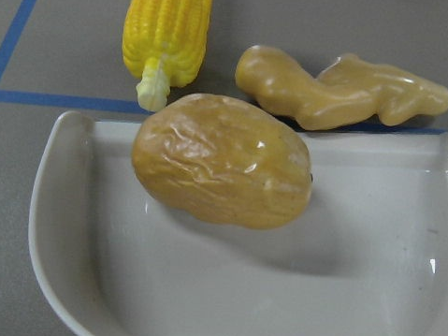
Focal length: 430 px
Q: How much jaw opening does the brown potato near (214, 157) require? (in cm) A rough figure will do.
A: 6 cm
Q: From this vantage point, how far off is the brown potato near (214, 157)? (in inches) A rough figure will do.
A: 8 in
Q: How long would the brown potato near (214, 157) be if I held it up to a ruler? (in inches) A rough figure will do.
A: 3 in
